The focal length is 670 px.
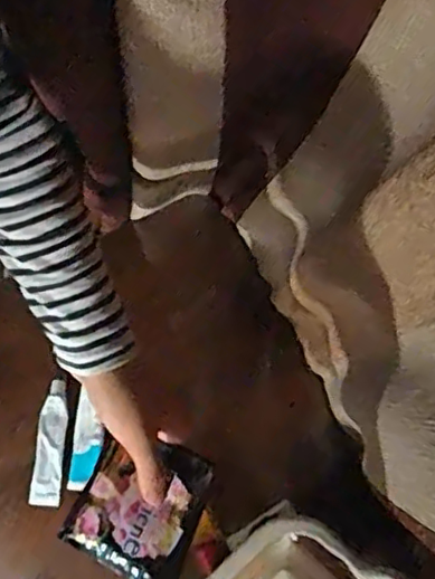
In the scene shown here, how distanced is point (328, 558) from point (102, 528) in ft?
0.535

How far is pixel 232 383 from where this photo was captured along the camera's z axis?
721 mm

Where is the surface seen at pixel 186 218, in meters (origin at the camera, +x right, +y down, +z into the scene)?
(-0.032, -0.073, 0.693)

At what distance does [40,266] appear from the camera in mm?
429

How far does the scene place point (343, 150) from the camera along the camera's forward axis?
1.413ft

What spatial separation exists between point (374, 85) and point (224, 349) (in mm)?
404

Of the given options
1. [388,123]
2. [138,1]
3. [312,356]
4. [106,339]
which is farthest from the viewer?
[312,356]

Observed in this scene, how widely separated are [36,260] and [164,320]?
1.035ft

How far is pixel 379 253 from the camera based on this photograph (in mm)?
359

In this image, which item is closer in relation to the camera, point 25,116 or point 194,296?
point 25,116

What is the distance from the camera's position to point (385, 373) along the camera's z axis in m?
0.429

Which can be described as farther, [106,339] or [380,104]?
[106,339]

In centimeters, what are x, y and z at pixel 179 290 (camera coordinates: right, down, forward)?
(-4.1, 0.0, 72.2)

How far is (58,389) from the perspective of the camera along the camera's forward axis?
595mm

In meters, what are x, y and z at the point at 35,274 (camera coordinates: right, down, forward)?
(-0.118, -0.010, 0.436)

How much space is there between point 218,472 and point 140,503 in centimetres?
24.5

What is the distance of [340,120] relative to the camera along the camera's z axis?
1.344ft

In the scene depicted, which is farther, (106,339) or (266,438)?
(266,438)

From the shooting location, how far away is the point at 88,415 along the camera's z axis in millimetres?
596

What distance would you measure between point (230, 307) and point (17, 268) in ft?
1.005

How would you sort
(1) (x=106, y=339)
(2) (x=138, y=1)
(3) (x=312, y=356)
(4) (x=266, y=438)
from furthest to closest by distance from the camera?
(4) (x=266, y=438) → (3) (x=312, y=356) → (1) (x=106, y=339) → (2) (x=138, y=1)

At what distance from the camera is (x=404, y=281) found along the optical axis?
0.345m

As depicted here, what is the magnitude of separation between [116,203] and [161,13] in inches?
13.73
